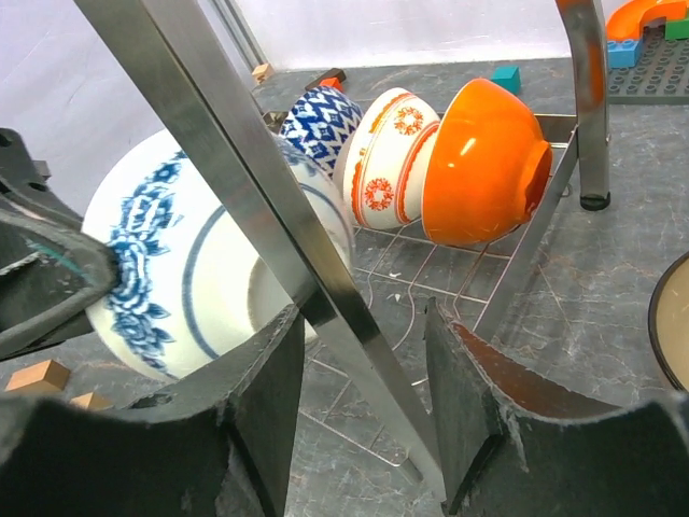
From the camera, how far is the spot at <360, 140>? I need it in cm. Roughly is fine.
Depth: 33 centimeters.

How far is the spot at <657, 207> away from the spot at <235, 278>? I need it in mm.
Looks like 341 millimeters.

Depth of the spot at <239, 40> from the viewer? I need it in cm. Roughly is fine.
Roughly 86 centimeters from the viewpoint.

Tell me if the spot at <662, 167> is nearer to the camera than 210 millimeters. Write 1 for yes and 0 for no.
0

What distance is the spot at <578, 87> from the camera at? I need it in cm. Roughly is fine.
Estimated at 30 centimeters.

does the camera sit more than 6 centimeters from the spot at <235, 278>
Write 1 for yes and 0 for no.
1

